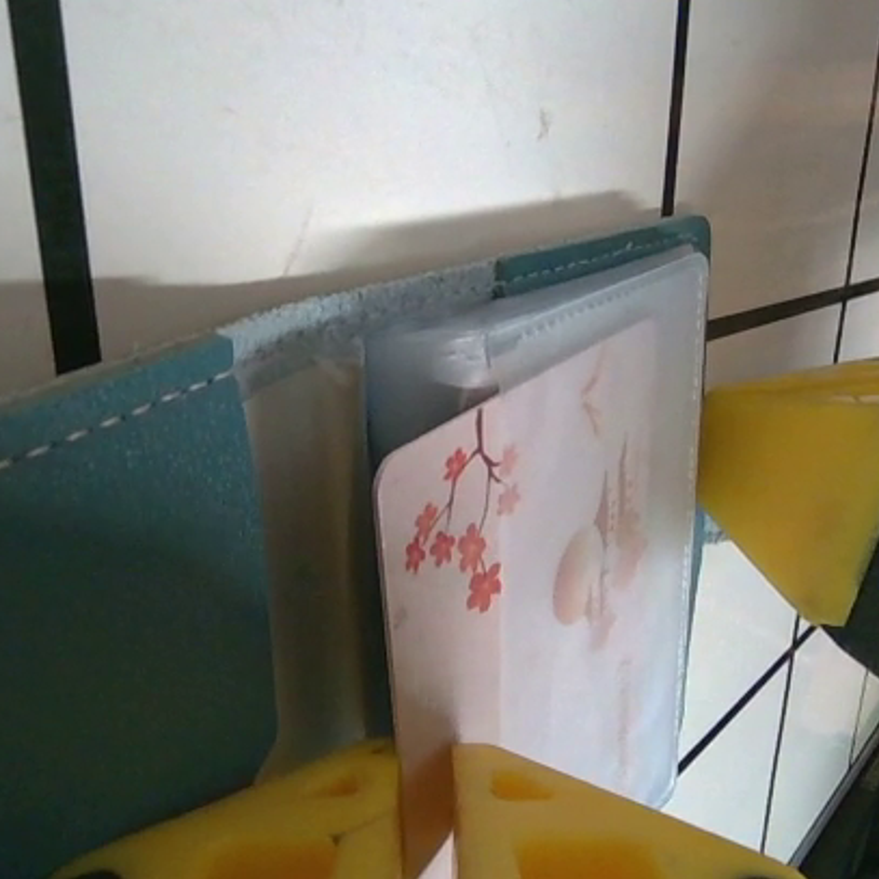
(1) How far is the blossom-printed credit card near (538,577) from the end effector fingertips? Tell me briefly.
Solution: Distance is 26 mm.
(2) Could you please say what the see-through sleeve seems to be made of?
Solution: Clear plastic
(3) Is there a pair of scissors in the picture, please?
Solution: No, there isn't.
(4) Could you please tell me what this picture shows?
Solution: Yellow gripper fingers hold a pale card printed with red blossoms that is partly inside a clear sleeve of an open teal holder, on a white surface with black lines.
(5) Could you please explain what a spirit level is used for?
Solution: A spirit level is used to check whether a surface is perfectly horizontal or vertical.
